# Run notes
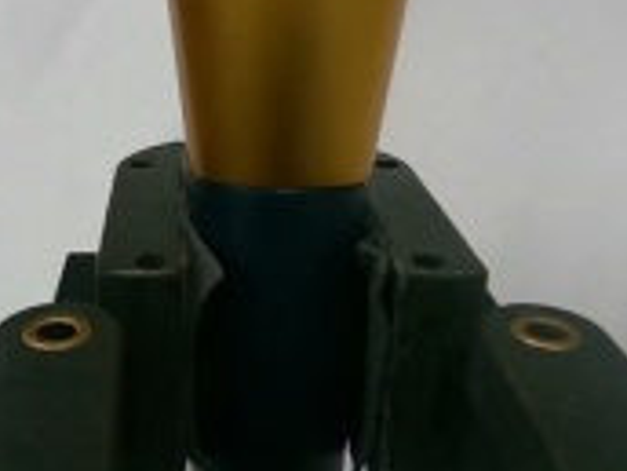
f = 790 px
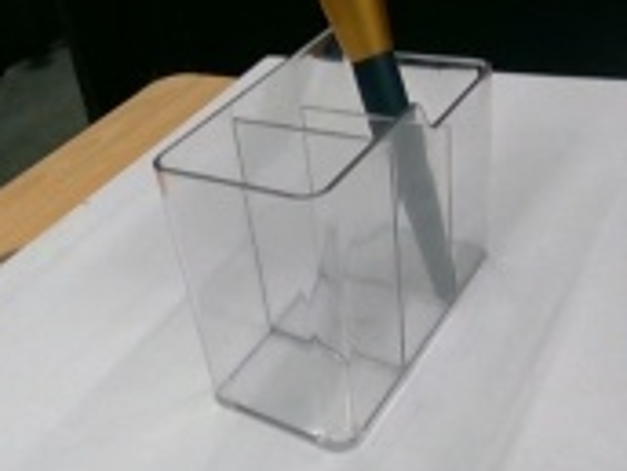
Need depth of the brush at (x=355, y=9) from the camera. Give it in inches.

Its depth is about 11.9 in.

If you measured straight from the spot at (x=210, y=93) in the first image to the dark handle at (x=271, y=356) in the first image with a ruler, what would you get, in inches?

About 1.1 in.

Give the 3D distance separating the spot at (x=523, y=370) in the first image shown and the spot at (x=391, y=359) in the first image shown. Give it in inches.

It comes to 0.6 in.

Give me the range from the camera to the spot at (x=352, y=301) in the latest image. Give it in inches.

The camera is 9.5 in from the spot at (x=352, y=301) in the latest image.

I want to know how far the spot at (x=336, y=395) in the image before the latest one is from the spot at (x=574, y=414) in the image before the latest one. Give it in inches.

About 1.2 in, straight-line.

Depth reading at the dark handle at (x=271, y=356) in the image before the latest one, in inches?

It's roughly 3.4 in from the lens.

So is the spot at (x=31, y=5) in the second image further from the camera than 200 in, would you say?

No.

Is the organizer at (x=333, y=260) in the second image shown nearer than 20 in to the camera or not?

Yes.

